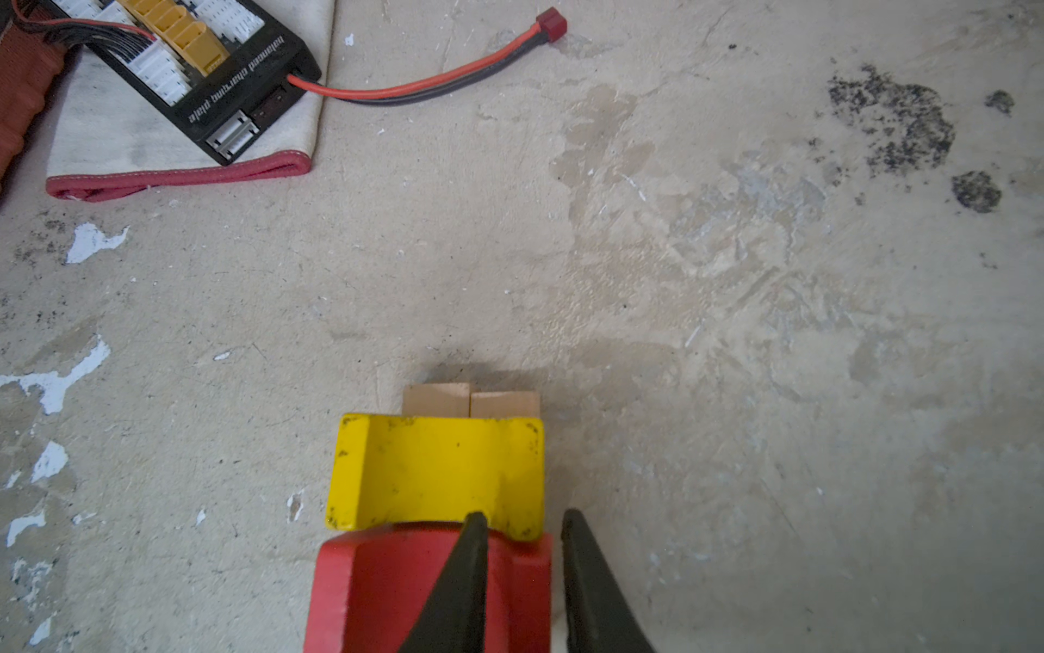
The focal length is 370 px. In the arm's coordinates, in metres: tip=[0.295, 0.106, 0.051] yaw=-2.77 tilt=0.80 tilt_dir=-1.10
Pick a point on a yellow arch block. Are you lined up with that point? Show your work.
Yellow arch block: pixel (441, 469)
Going straight down, the gripper lands at: (516, 534)
Gap right in the image ≈ -0.021 m
Gap up in the image ≈ 0.015 m
Image right, in the arm's axes = (cos(yaw), sin(yaw)) = (cos(-2.77), sin(-2.77)) = (-0.932, -0.363)
Image up, in the arm's axes = (-sin(yaw), cos(yaw)) = (0.363, -0.932)
Move = gap right × image right + gap up × image up = -0.021 × (-0.932, -0.363) + 0.015 × (0.363, -0.932) = (0.025, -0.006) m
Goal = tip + move = (0.295, 0.106) + (0.025, -0.006) = (0.320, 0.100) m
Length of the move = √(0.025² + (-0.006)²) = 0.026 m
Lined up (within 0.02 m)? 0.026 ≥ 0.02, so no
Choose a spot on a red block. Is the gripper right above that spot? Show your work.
Red block: pixel (396, 588)
Going straight down, the gripper lands at: (516, 534)
Gap right in the image ≈ -0.033 m
Gap up in the image ≈ -0.014 m
Image right, in the arm's axes = (cos(yaw), sin(yaw)) = (cos(-2.77), sin(-2.77)) = (-0.932, -0.363)
Image up, in the arm's axes = (-sin(yaw), cos(yaw)) = (0.363, -0.932)
Move = gap right × image right + gap up × image up = -0.033 × (-0.932, -0.363) + (-0.014) × (0.363, -0.932) = (0.026, 0.025) m
Goal = tip + move = (0.295, 0.106) + (0.026, 0.025) = (0.321, 0.131) m
Length of the move = √(0.026² + 0.025²) = 0.036 m
Lined up (within 0.02 m)? 0.036 ≥ 0.02, so no
